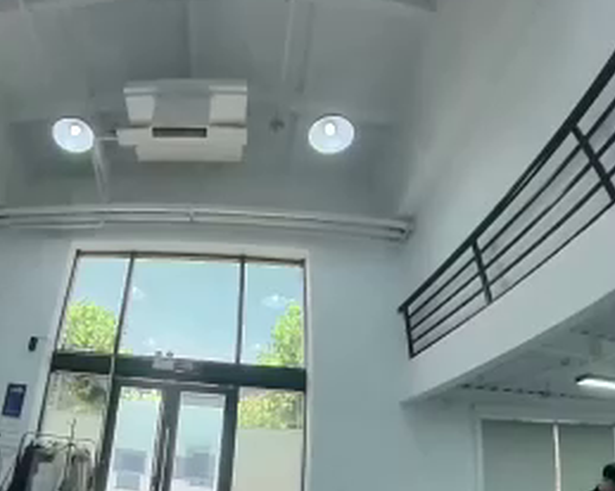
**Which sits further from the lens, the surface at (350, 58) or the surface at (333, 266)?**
The surface at (333, 266)

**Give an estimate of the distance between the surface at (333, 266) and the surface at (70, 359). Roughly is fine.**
Approx. 14 feet

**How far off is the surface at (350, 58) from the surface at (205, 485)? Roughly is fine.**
Approx. 20 feet

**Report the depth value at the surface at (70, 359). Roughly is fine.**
Approx. 14 feet

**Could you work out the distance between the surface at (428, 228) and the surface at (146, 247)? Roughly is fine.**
Approx. 14 feet

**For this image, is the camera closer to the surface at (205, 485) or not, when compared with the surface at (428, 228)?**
Yes

